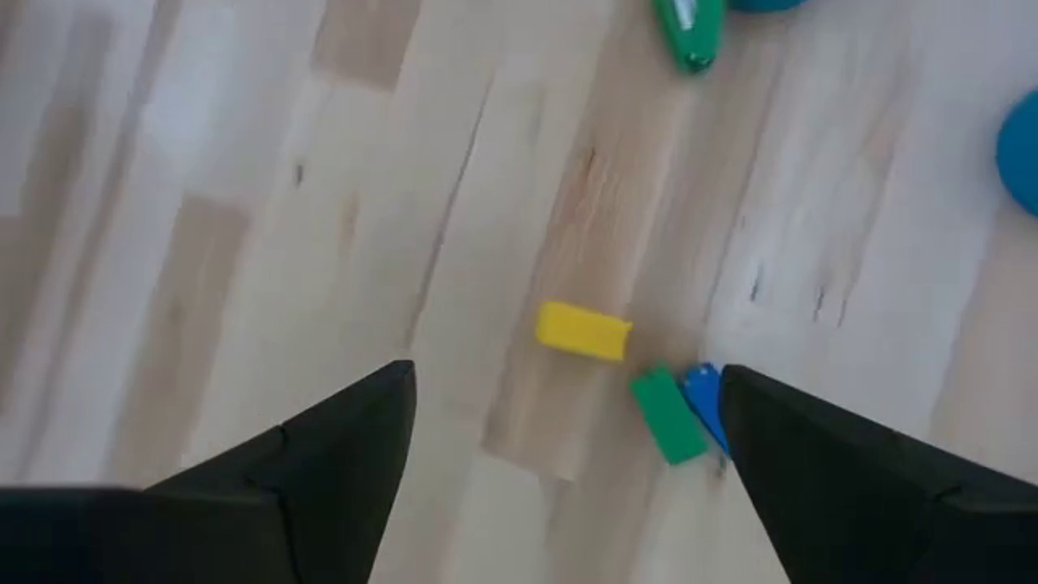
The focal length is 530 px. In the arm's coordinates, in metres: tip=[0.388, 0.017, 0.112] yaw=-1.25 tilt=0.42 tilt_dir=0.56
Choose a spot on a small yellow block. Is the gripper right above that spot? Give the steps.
Small yellow block: pixel (581, 331)
Where the gripper would land: (572, 352)
Error right in the picture ~ 0.003 m
Error up in the picture ~ 0.009 m
Picture right, in the arm's axes = (cos(yaw), sin(yaw)) = (cos(-1.25), sin(-1.25)) = (0.315, -0.949)
Picture up, in the arm's axes = (-sin(yaw), cos(yaw)) = (0.949, 0.315)
Move = error right * picture right + error up * picture up = 0.003 * (0.315, -0.949) + 0.009 * (0.949, 0.315) = (0.009, 0.000) m
Goal = tip + move = (0.388, 0.017) + (0.009, 0.000) = (0.397, 0.017) m
Distance to move = sqrt(0.009**2 + 0.000**2) = 0.009 m
Lined up (within 0.02 m)? 0.009 < 0.02, so yes
